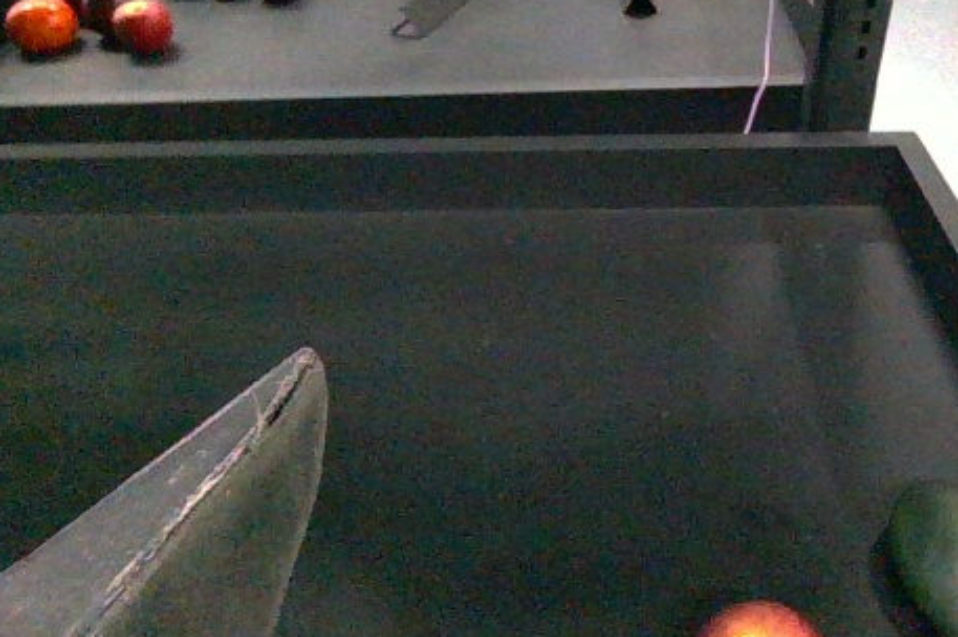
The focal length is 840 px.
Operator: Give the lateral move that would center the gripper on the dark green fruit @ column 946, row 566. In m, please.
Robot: Probably 0.183 m right.
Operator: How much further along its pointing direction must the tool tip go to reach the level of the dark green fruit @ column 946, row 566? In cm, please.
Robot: 21.9 cm along the approach axis.
